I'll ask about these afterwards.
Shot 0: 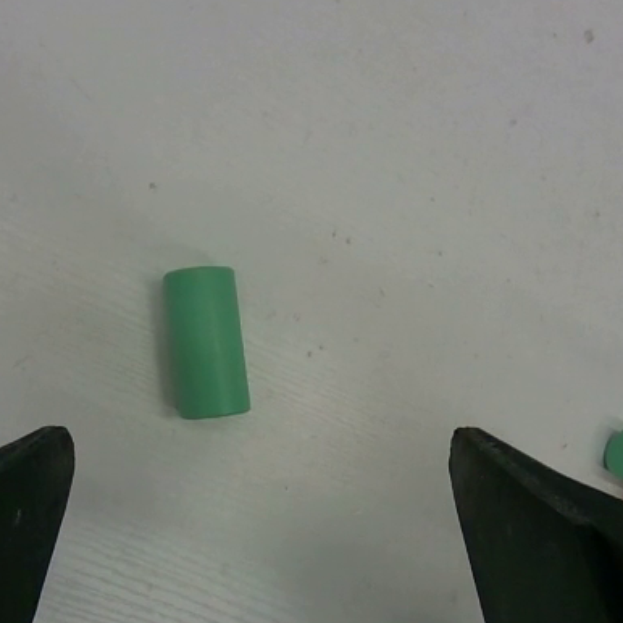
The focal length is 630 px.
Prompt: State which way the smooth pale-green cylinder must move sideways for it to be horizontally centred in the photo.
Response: Right

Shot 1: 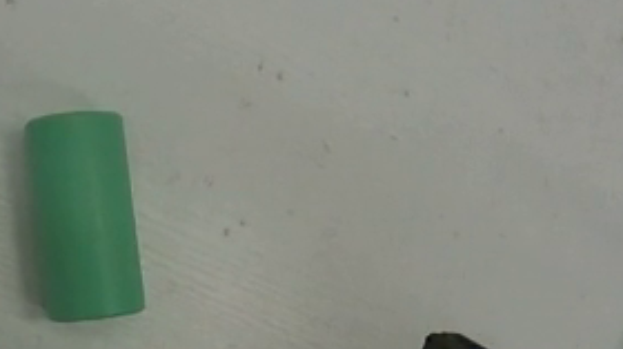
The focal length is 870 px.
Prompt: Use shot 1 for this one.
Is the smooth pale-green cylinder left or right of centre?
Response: Left

